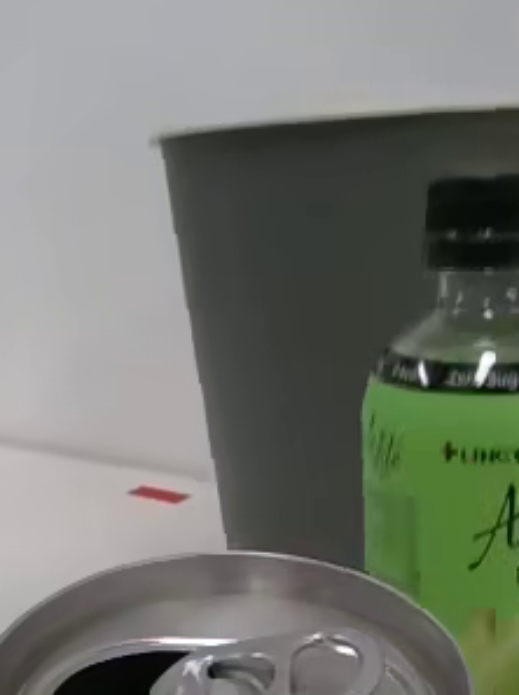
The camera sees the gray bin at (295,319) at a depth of 14 inches.
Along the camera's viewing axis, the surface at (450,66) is 20 inches out.
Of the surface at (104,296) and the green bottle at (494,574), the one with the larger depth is the surface at (104,296).
